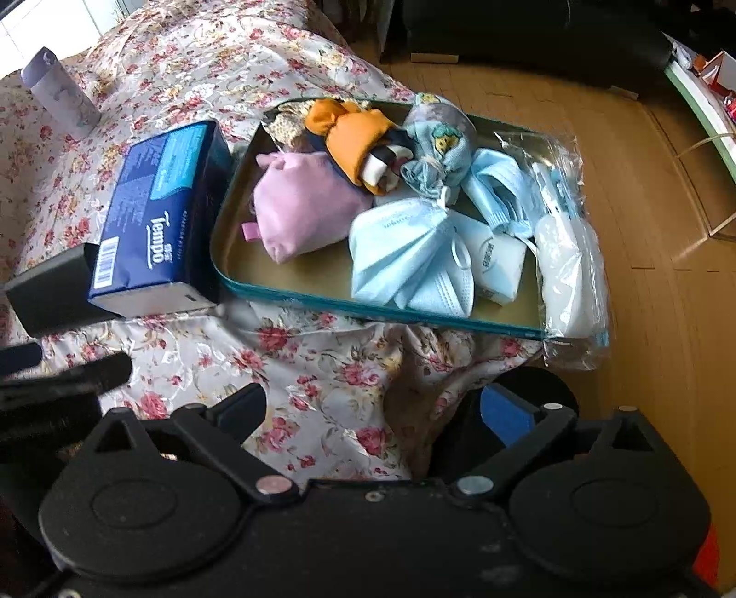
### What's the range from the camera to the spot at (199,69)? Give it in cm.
Somewhere near 38.3 cm.

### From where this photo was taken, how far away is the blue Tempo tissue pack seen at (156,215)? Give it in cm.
The camera is 20.9 cm from the blue Tempo tissue pack seen at (156,215).

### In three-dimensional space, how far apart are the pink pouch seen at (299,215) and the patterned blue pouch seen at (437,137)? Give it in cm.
Close to 11.2 cm.

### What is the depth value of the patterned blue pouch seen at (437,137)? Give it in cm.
Depth: 22.0 cm.

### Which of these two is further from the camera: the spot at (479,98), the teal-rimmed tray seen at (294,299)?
That's the spot at (479,98).

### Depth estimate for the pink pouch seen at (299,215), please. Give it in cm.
Approximately 22.6 cm.

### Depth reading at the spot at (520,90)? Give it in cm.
87.3 cm.

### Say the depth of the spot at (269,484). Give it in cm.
About 5.5 cm.

